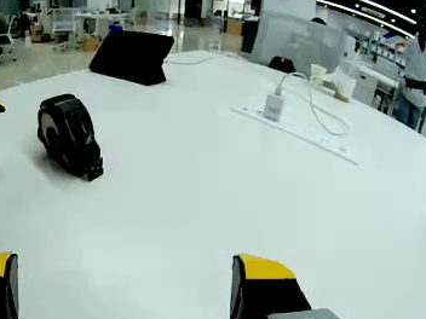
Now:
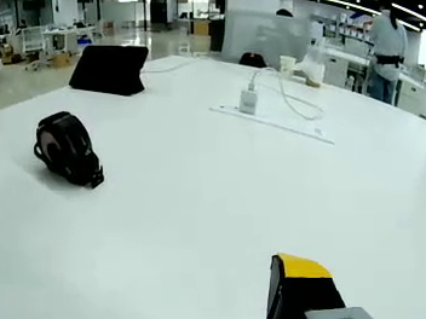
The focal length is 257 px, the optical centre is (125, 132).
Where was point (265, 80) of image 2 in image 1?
[293, 86]
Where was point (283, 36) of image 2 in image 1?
[316, 45]
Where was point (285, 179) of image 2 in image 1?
[300, 198]
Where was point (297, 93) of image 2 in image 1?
[324, 105]
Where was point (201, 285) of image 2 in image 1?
[184, 309]
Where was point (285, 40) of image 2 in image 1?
[317, 49]
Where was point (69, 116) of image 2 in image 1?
[73, 100]
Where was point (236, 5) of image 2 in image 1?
[271, 8]
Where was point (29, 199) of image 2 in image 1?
[21, 183]
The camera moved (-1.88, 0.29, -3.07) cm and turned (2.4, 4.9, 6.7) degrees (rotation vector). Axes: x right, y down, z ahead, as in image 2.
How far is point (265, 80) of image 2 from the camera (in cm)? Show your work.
Same point in image 1: (293, 86)
Lens distortion: too large to triangulate
Depth by eye: about 79.0 cm
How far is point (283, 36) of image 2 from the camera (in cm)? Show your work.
Same point in image 1: (316, 45)
Lens distortion: too large to triangulate
Depth by eye: about 98.4 cm
